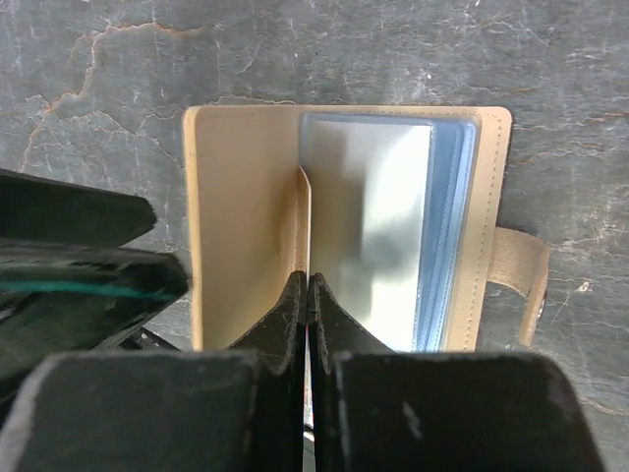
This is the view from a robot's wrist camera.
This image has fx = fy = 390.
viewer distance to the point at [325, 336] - 3.4 inches
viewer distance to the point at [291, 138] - 6.3 inches
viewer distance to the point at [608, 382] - 5.5 inches
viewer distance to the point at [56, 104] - 9.7 inches
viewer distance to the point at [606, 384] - 5.5 inches
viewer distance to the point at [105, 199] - 5.7 inches
